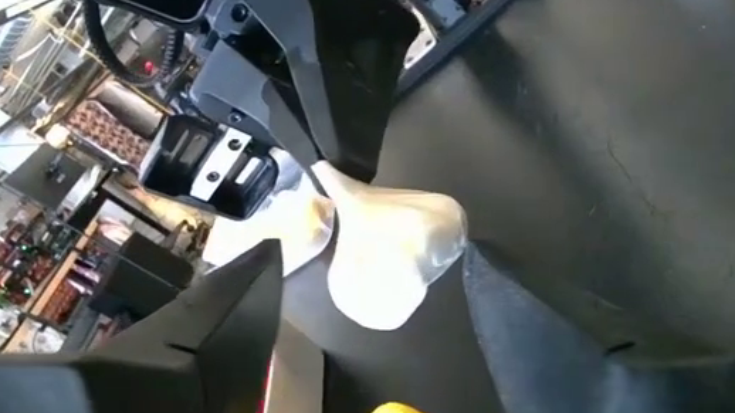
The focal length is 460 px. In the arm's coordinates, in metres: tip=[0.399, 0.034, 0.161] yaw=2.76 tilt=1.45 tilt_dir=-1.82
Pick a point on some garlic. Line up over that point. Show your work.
Garlic: pixel (385, 257)
Where the gripper would land: (380, 263)
Offset right in the image ≈ 0.006 m
Offset up in the image ≈ -0.007 m
Image right, in the arm's axes = (cos(yaw), sin(yaw)) = (cos(2.76), sin(2.76)) = (-0.928, 0.372)
Image up, in the arm's axes = (-sin(yaw), cos(yaw)) = (-0.372, -0.928)
Move = offset right × image right + offset up × image up = 0.006 × (-0.928, 0.372) + (-0.007) × (-0.372, -0.928) = (-0.003, 0.009) m
Goal = tip + move = (0.399, 0.034) + (-0.003, 0.009) = (0.396, 0.043) m
Length of the move = √((-0.003)² + 0.009²) = 0.009 m
Lined up to begin with (within 0.02 m)? 0.009 < 0.02, so yes
